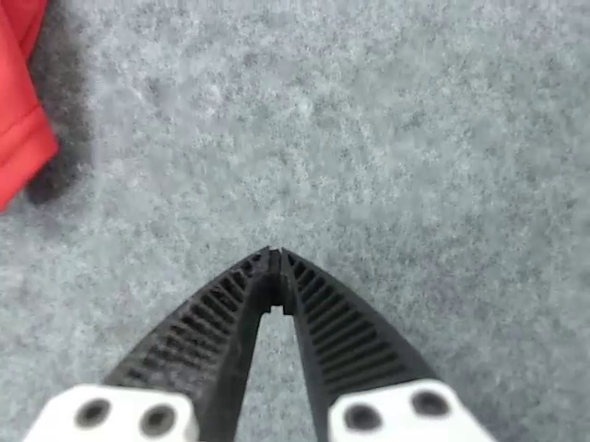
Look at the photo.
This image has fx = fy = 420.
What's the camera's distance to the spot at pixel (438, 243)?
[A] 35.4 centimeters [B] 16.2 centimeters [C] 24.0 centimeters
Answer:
[B] 16.2 centimeters
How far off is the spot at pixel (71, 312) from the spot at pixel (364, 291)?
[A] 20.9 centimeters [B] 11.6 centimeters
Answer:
[B] 11.6 centimeters
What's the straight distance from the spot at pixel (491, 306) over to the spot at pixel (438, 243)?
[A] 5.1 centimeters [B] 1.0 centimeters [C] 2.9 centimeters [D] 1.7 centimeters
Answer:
[C] 2.9 centimeters
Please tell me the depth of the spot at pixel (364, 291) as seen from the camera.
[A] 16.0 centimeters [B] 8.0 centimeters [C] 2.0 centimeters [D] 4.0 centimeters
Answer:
[A] 16.0 centimeters
